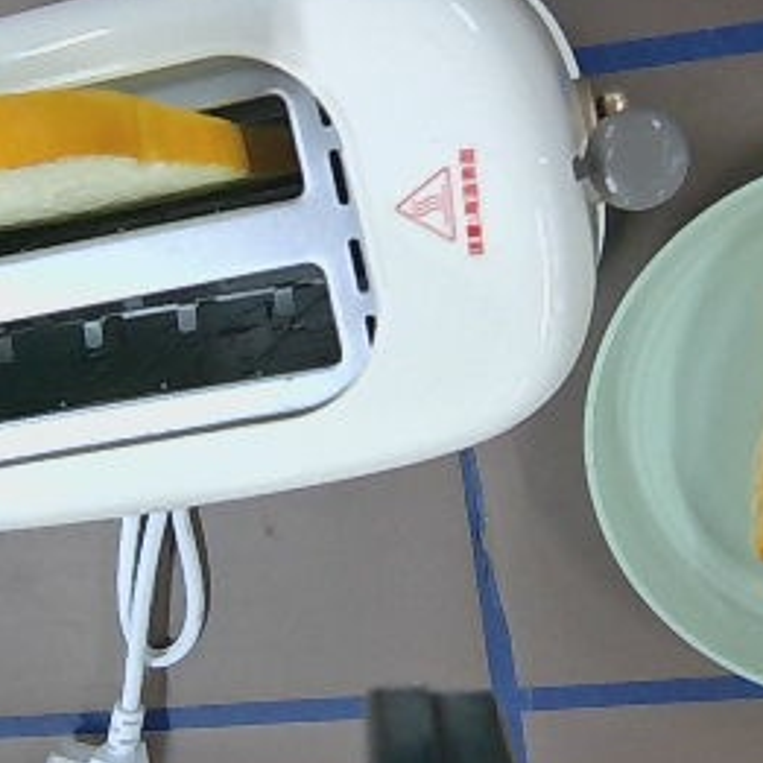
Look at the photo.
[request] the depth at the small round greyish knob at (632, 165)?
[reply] Roughly 328 millimetres.
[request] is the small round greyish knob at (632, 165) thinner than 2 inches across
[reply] yep
